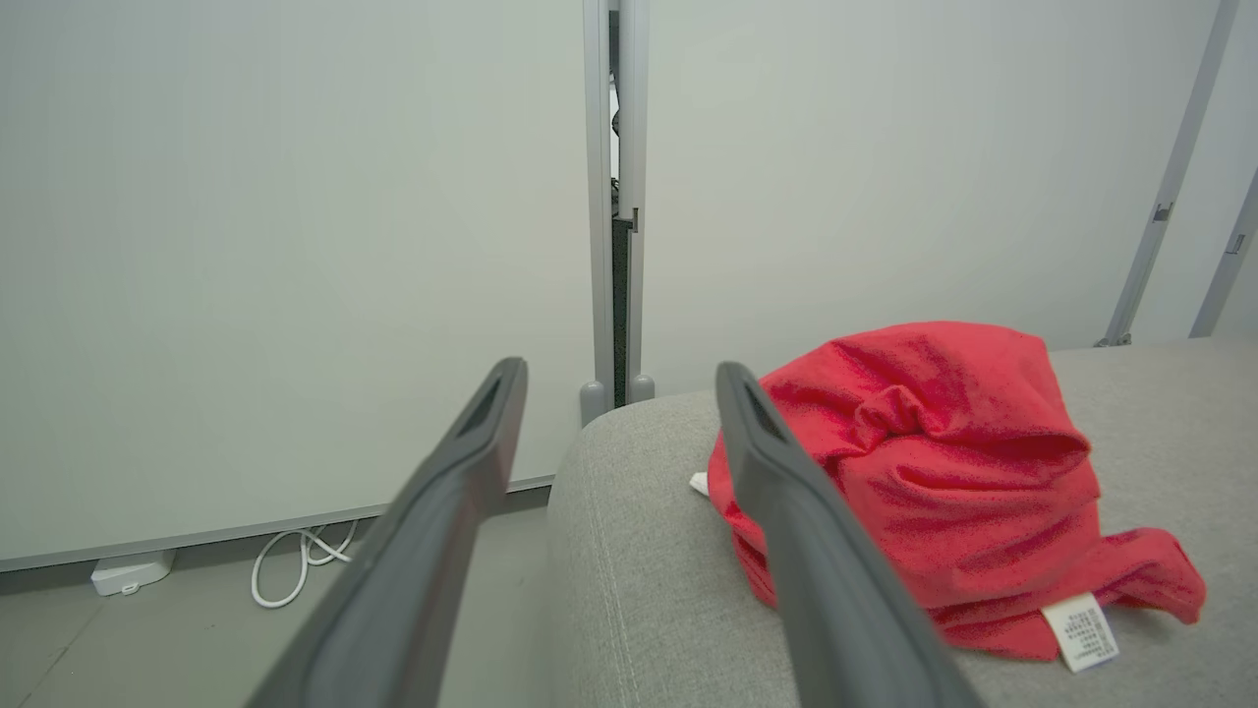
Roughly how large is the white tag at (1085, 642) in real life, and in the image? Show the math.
Physical span ≈ 3.1 cm
Edge pixels: (1067, 600), (1095, 665)
Span in the image = sqrt((1095 - 1067)^2 + (665 - 600)^2) = 71 px
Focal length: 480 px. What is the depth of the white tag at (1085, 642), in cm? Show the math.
Depth = focal length * physical span / span in the image = 480 * 3.1 / 71 = 21.0 cm
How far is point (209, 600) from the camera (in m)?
0.667
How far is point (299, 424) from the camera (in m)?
0.658
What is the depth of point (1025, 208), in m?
0.808
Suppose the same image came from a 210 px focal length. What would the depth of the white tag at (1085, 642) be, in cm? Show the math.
Depth = focal length * physical span / span in the image = 210 * 3.1 / 71 = 9.2 cm
